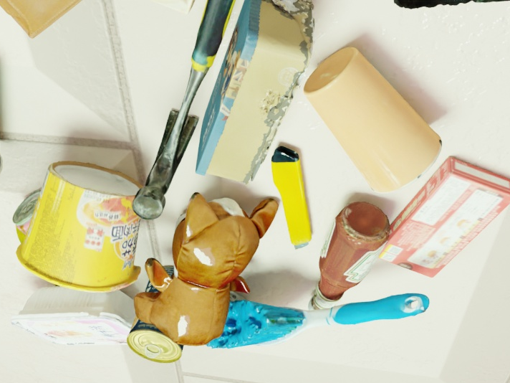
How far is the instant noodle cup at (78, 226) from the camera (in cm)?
74.1
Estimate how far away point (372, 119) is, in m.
0.56
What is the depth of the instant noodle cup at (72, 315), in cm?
95.6
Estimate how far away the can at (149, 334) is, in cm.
88.7
